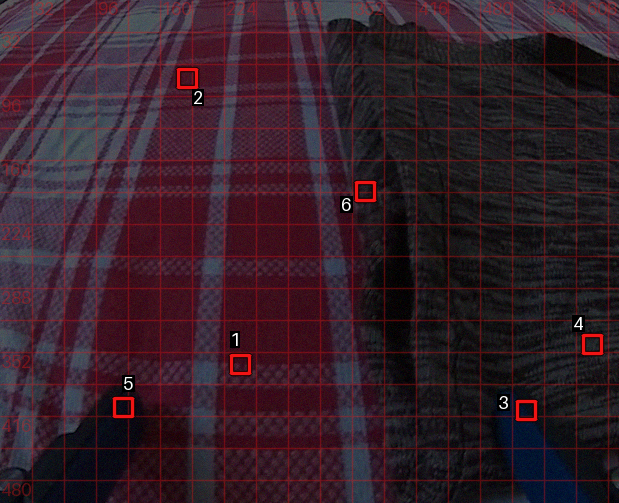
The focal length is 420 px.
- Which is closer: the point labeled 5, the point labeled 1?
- the point labeled 5
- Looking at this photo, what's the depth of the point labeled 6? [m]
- 0.146 meters
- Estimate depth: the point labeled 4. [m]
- 0.121 meters
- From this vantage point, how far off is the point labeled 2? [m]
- 0.229 meters
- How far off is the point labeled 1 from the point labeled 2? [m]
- 0.184 meters
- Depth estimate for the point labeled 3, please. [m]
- 0.089 meters
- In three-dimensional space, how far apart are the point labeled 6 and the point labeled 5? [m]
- 0.104 meters
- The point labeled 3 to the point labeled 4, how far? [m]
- 0.056 meters
